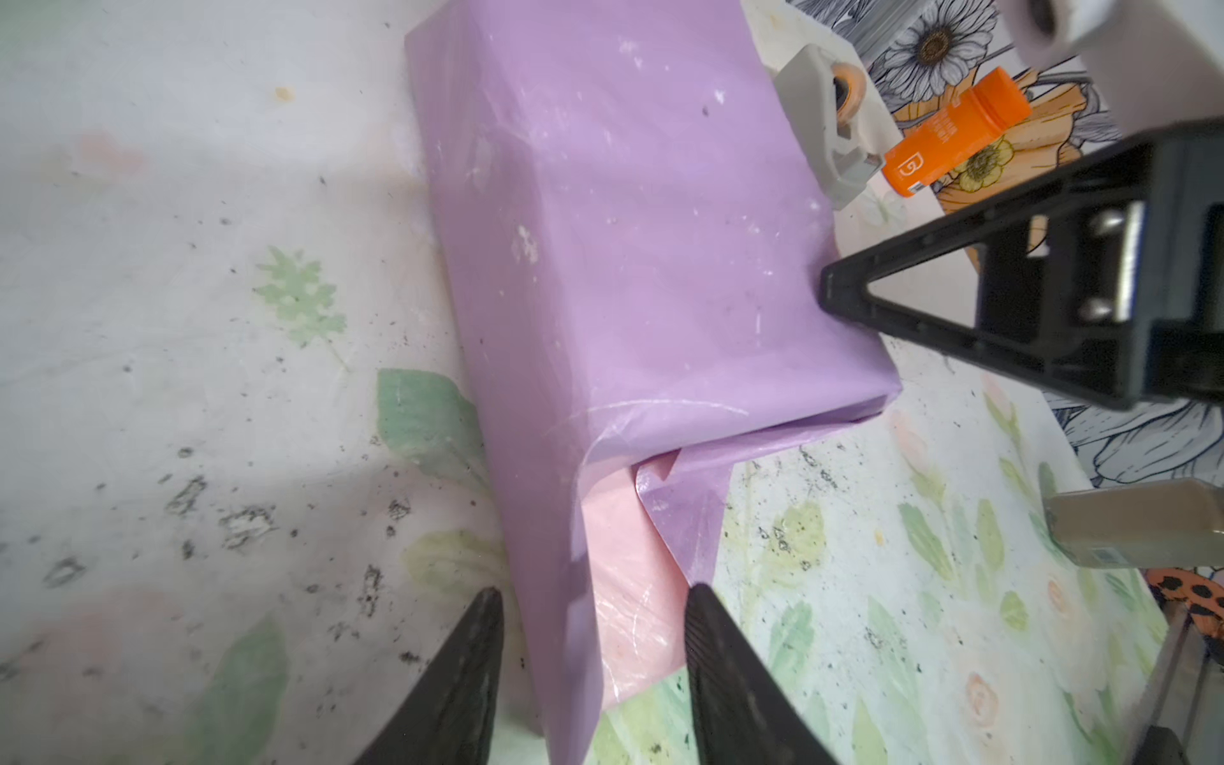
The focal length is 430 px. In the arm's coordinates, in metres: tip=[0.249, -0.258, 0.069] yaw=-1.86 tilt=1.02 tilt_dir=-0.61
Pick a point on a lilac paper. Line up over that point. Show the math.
Lilac paper: at (635, 216)
Going straight down, the gripper lands at: (568, 616)
Offset right in the image ≈ 0.004 m
Offset up in the image ≈ 0.095 m
Image right, in the arm's axes = (cos(yaw), sin(yaw)) = (cos(-1.86), sin(-1.86)) = (-0.285, -0.958)
Image up, in the arm's axes = (-sin(yaw), cos(yaw)) = (0.958, -0.285)
Move = offset right × image right + offset up × image up = 0.004 × (-0.285, -0.958) + 0.095 × (0.958, -0.285) = (0.090, -0.031) m
Target = tip + move = (0.249, -0.258) + (0.090, -0.031) = (0.339, -0.289) m
Length of the move = √(0.090² + (-0.031)²) = 0.095 m
Lined up before moving (within 0.02 m)? 0.095 ≥ 0.02, so no
